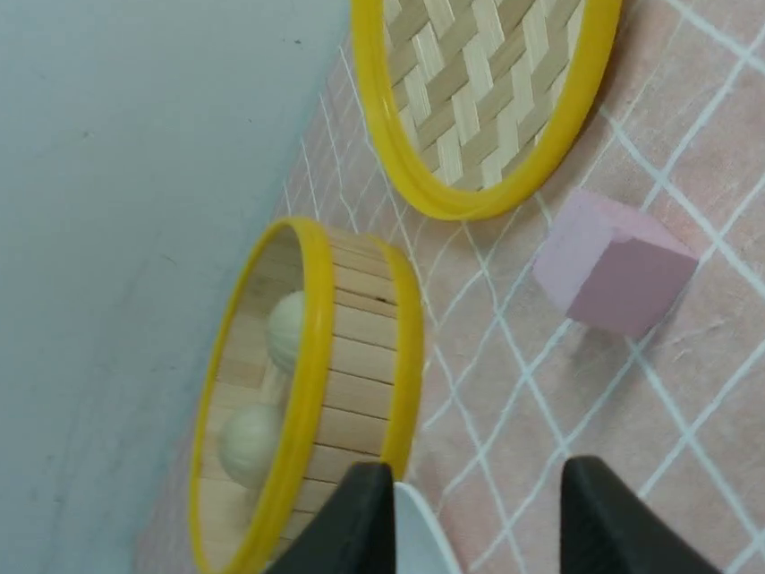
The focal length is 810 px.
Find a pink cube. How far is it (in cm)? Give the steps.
Position in the image: (616, 266)
Endpoints: (548, 236), (674, 298)
Span in pixels = √((674 - 548)² + (298 - 236)²) = 140 px
True span ≈ 4.7 cm
Distance from the camera = focal length × true span / span in pixels = 810 × 4.7 / 140 = 27.2 cm
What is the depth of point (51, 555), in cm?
95.4
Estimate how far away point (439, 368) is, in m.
0.412
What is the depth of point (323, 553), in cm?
8.8
